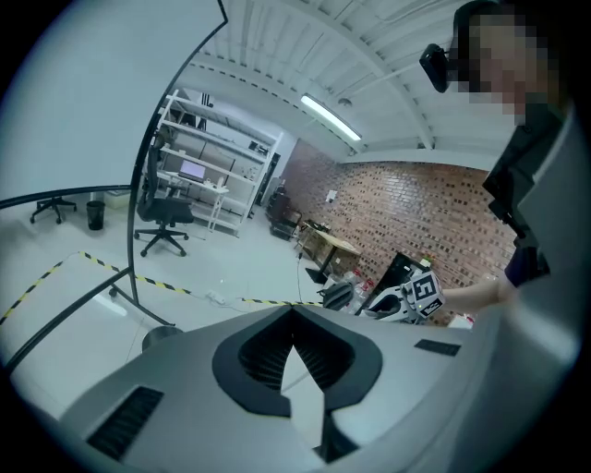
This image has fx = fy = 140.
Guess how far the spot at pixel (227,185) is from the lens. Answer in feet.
11.4
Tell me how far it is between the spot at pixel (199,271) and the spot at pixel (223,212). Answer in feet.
8.3
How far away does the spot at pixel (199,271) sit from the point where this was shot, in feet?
4.2
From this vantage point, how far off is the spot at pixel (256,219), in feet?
14.4
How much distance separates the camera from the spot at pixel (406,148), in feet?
6.2
